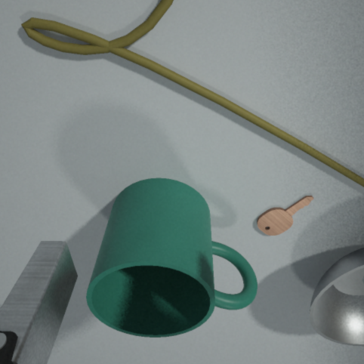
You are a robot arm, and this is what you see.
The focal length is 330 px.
1. How far in front of the end effector tip, along its axis, is the mug (mm)? Tell me briefly.
51 mm along the approach axis.
2. Tell me whether the key at pixel column 280, row 218 sits left of the fingers.
No.
3. Is 100 mm more than the distance from the fingertips to the bowl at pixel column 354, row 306?
No.
